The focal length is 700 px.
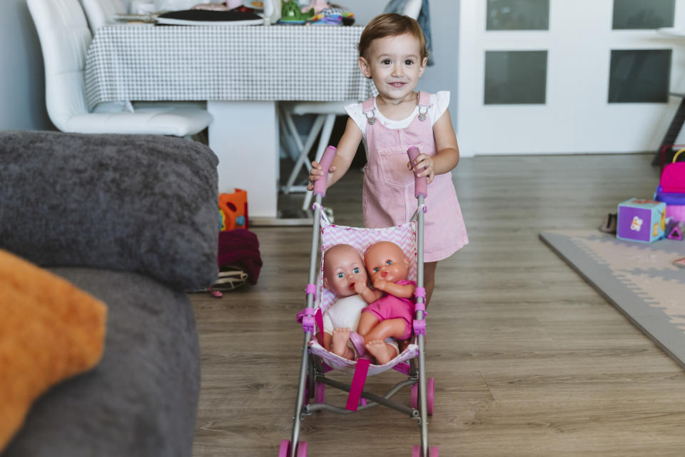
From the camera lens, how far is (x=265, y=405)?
5.15 ft

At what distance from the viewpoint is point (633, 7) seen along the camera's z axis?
4.72 metres

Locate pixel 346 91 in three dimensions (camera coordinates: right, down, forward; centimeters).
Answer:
(2, -53, 275)

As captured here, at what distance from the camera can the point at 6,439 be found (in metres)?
0.61

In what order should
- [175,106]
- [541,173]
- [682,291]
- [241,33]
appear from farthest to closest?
1. [541,173]
2. [175,106]
3. [241,33]
4. [682,291]

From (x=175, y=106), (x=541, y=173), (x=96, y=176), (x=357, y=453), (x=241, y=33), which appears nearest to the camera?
(x=96, y=176)

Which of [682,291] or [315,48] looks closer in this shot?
[682,291]

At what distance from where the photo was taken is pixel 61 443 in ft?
2.13

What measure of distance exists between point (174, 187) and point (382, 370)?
541mm

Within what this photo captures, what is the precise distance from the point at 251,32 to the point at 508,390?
1.72m

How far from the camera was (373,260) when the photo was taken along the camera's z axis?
1.45 meters

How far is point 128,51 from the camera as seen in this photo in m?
2.67

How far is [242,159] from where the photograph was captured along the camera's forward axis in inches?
119

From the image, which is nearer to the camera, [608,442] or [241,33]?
[608,442]

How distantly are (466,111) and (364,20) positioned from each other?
933 mm

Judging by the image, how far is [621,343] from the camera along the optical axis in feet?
6.20

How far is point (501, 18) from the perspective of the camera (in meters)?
4.72

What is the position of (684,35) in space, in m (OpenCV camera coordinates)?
(2.11, -1.19, 4.32)

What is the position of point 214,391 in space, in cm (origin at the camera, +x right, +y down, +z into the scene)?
(-30, 38, 163)

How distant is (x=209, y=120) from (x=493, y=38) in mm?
2583

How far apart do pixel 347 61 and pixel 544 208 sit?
1298 millimetres

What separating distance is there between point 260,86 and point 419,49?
4.23 feet

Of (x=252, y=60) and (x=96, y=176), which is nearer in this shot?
(x=96, y=176)
